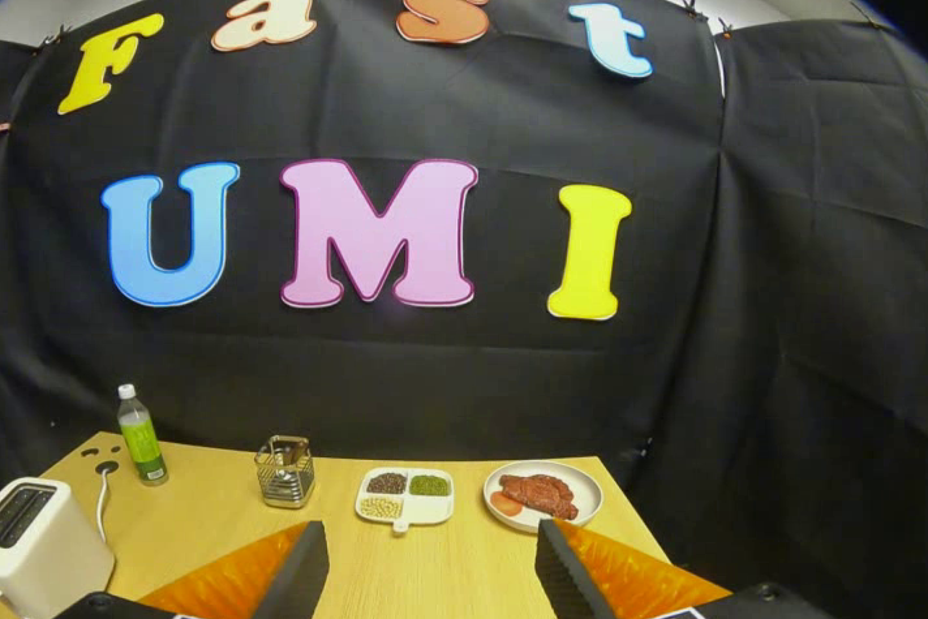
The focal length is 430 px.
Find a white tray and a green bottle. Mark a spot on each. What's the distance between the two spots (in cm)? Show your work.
White tray: pixel (421, 508), depth ≈ 61.4 cm
Green bottle: pixel (132, 413), depth ≈ 60.8 cm
Gap across the image ≈ 53.3 cm
Depth gap = 61.4 - 60.8 = 0.6 cm
Total distance = sqrt(gap across the image^2 + depth gap^2) = sqrt(53.3^2 + 0.6^2) = 53.3 cm
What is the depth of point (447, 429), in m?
0.84
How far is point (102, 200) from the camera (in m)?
0.64
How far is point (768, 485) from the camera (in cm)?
64.5
